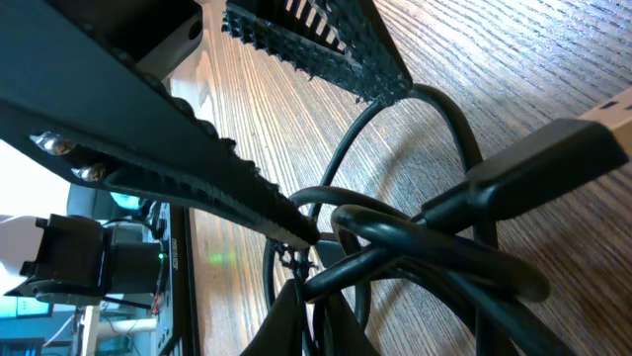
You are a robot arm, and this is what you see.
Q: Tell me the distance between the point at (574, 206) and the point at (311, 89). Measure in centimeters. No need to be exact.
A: around 18 cm
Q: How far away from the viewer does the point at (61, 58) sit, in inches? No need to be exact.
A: around 2 in
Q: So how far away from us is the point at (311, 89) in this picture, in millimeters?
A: around 243 mm
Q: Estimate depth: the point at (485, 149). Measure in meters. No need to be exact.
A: around 0.13 m
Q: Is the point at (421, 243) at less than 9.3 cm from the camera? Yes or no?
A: yes
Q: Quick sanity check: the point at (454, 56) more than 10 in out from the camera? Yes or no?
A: no
